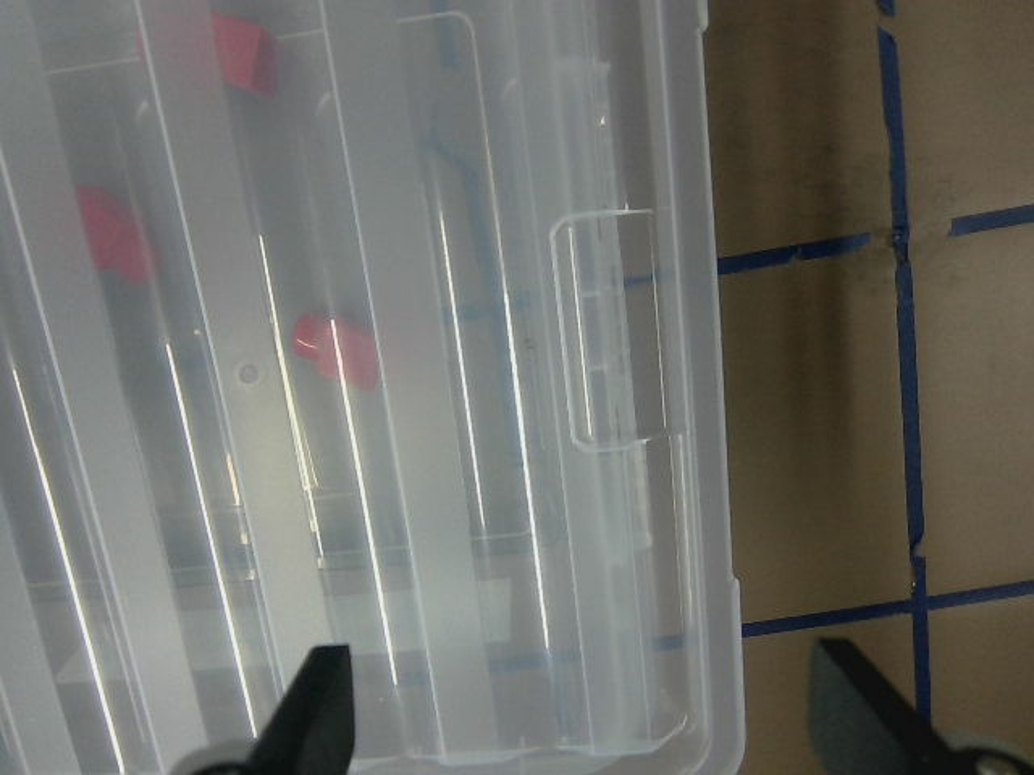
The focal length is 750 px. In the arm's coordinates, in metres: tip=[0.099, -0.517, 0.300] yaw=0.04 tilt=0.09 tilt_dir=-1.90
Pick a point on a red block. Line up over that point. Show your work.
Red block: at (246, 49)
Spot straight below the gripper: (557, 396)
Error right in the picture ≈ -0.114 m
Error up in the picture ≈ 0.161 m
Picture right, in the arm's axes = (cos(yaw), sin(yaw)) = (cos(0.04), sin(0.04)) = (0.999, 0.040)
Picture up, in the arm's axes = (-sin(yaw), cos(yaw)) = (-0.040, 0.999)
Move = error right · picture right + error up · picture up = -0.114 · (0.999, 0.040) + 0.161 · (-0.040, 0.999) = (-0.120, 0.156) m
New position = tip + move = (0.099, -0.517) + (-0.120, 0.156) = (-0.021, -0.361) m
Distance to move = √((-0.120)² + 0.156²) = 0.197 m
Lined up before the move (within 0.02 m)? 0.197 ≥ 0.02, so no
